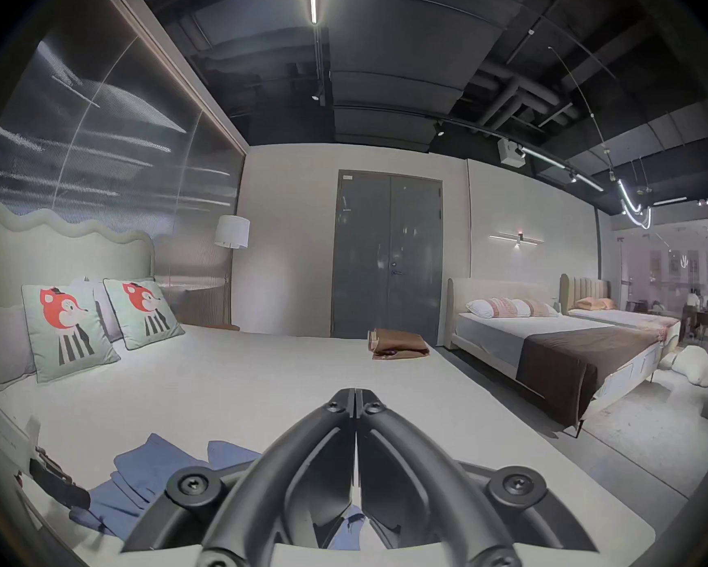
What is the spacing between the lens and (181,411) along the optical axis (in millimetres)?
428

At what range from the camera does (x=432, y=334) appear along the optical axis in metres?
3.06

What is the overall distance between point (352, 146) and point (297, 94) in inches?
52.07

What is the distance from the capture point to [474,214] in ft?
9.91

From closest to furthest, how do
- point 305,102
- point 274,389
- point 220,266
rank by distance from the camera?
point 274,389 < point 220,266 < point 305,102

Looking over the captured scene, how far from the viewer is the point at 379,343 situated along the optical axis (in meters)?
1.04

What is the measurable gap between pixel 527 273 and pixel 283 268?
3708 millimetres

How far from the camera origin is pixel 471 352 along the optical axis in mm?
2258

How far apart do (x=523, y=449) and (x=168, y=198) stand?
101.73 inches

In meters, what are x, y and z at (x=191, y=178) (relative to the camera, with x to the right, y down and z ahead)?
(-1.628, -1.058, 1.804)

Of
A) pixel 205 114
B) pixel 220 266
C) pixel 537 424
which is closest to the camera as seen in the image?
pixel 537 424

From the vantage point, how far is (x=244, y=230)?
7.249ft

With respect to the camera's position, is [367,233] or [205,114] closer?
[205,114]

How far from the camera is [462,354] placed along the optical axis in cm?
264.2

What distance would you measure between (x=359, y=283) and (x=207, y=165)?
236.2cm

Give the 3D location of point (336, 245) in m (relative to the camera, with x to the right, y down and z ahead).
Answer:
(-0.230, -0.489, 2.961)

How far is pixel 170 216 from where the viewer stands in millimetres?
1591

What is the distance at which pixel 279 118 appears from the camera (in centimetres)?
289.1

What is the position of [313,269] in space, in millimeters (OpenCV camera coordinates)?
(-514, -178, 2939)

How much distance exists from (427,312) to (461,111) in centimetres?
329.5

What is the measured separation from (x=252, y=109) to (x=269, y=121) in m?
0.51

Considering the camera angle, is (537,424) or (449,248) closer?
(537,424)

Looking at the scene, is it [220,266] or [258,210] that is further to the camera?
[258,210]
